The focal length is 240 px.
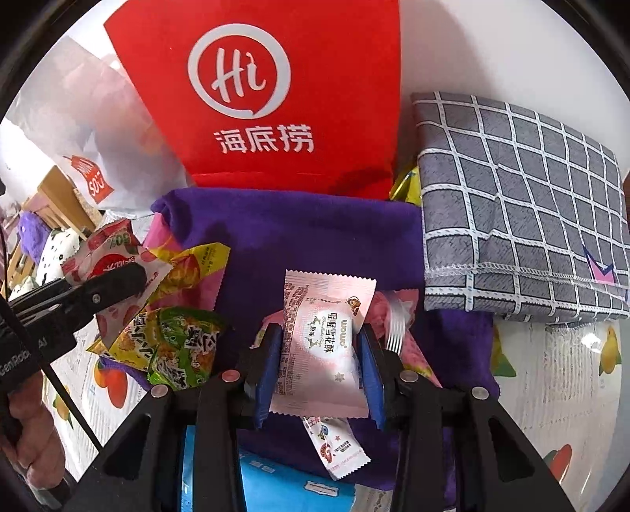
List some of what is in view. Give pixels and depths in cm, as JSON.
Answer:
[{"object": "small sachet", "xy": [335, 445], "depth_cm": 10.6}, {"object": "green snack bag", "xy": [177, 347], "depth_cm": 13.8}, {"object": "pale pink snowflake pastry packet", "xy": [323, 347], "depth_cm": 10.2}, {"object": "purple towel", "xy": [307, 240], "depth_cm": 22.5}, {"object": "folded grey checked cloth", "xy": [520, 205], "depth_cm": 15.3}]

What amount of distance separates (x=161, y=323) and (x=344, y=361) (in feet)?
0.419

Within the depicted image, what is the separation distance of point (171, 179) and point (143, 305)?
0.697ft

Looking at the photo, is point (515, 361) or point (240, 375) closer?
point (240, 375)

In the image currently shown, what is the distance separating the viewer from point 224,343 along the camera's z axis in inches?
7.45

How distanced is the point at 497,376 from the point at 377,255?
152 mm

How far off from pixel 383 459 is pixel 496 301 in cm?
13.0

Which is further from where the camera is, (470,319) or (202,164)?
(202,164)

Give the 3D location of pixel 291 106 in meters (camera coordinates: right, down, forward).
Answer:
(-0.021, -0.117, 0.146)

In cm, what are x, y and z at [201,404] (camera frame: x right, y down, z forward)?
(-3.7, 4.2, 6.0)

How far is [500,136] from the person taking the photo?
172 mm

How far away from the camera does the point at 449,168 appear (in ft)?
0.551

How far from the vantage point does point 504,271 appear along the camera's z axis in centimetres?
13.6

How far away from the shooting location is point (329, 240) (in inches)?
8.69

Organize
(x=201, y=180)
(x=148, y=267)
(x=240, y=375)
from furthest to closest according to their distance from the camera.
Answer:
(x=201, y=180) > (x=148, y=267) > (x=240, y=375)

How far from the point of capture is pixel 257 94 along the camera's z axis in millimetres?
139

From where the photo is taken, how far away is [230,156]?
0.206m

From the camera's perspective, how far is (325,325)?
4.23 inches
